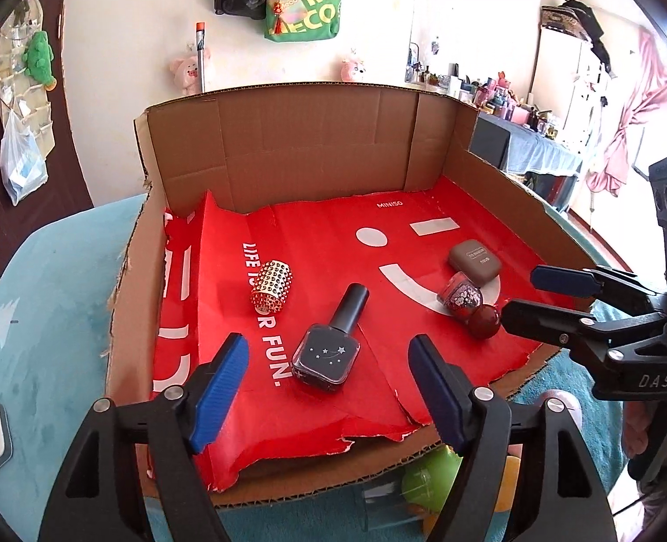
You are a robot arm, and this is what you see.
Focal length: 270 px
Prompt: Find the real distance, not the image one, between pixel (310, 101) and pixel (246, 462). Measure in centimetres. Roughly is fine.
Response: 28

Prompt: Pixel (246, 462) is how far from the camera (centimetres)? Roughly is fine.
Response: 10

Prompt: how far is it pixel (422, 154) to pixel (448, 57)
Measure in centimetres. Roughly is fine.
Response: 151

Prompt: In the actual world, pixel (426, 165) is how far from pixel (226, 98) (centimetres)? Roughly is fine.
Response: 25

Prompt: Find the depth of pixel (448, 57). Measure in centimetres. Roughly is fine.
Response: 113

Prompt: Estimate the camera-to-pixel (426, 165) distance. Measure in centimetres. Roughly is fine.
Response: 32

